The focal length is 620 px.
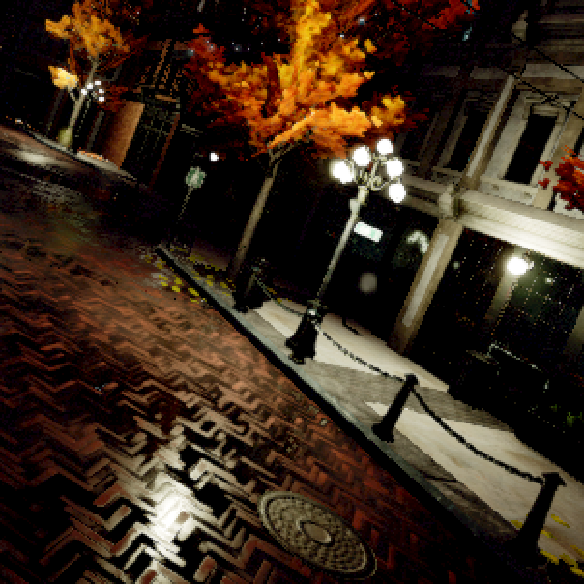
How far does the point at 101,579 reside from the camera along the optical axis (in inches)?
153

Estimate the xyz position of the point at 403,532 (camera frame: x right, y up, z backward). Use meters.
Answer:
(0.96, -2.18, -6.40)

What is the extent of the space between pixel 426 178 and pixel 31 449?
11.7 meters

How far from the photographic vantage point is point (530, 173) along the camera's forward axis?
12.5 m

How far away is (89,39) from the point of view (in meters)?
28.2

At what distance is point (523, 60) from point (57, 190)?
1212cm

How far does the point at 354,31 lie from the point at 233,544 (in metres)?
10.0

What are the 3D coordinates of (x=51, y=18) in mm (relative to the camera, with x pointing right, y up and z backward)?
(-14209, 16131, -33016)

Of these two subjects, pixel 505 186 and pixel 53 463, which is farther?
pixel 505 186

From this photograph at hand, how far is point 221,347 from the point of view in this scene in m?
9.39

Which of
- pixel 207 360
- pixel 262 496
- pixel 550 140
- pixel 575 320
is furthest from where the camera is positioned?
pixel 550 140

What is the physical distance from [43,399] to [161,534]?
5.79ft

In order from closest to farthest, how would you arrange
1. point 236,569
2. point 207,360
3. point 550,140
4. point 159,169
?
1. point 236,569
2. point 207,360
3. point 550,140
4. point 159,169

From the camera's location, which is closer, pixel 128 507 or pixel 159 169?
pixel 128 507

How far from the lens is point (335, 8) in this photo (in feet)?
41.5

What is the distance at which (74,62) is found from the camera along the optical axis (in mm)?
29364

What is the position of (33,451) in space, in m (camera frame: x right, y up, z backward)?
(-2.00, -1.21, -4.73)

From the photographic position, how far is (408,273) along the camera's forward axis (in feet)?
48.4

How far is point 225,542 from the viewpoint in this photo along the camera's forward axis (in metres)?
4.86

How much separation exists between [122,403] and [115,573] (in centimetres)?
235

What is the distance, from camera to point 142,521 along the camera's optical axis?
4606mm

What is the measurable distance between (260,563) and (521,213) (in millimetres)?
9073
